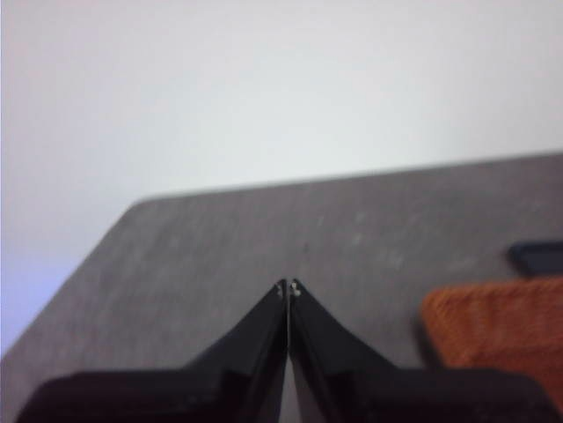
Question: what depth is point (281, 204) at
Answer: Approximately 0.716 m.

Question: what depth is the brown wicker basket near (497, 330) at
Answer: Approximately 0.352 m.

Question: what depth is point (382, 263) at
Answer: Approximately 0.510 m.

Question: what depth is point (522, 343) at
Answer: Approximately 0.351 m.

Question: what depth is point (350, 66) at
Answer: Approximately 0.721 m.

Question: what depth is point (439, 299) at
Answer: Approximately 0.345 m.

